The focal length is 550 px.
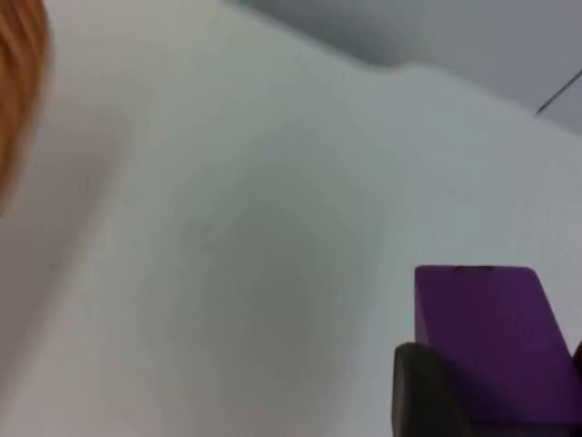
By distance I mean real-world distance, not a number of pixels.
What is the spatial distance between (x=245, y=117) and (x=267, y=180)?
0.181ft

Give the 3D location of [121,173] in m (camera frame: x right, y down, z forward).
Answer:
(-0.118, -0.043, 0.388)

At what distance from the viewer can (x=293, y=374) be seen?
14.47 inches

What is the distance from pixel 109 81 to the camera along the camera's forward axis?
1.350ft

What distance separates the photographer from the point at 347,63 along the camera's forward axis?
18.64 inches

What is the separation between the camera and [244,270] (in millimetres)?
385

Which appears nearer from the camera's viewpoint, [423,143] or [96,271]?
[96,271]

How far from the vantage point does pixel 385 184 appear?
17.28 inches

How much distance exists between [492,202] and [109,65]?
319mm

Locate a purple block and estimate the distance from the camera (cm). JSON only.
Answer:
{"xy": [482, 329], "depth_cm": 11.7}

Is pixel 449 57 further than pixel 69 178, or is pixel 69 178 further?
pixel 449 57

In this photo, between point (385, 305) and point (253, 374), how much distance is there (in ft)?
0.36

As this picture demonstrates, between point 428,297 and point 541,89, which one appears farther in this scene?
point 541,89

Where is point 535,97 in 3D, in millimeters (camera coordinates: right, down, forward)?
(213, -119, 487)

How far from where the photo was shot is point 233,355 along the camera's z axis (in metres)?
0.36

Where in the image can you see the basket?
(18, 82)

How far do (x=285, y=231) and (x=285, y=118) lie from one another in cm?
9.6

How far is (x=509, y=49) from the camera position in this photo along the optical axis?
45.0 centimetres

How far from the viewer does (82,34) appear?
419mm
